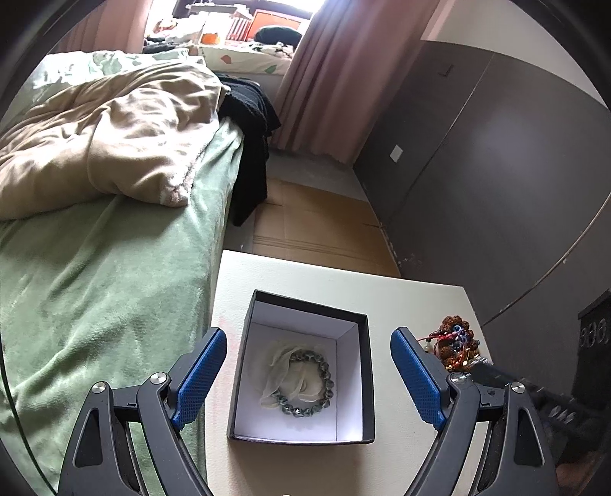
Give the depth of the white table located at (306, 279) relative to the camera.
28.4 cm

Quick one: the spot at pixel (238, 140) nearer the lens than the spot at pixel (294, 214)? Answer yes or no.
yes

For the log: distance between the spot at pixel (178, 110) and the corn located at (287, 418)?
not visible

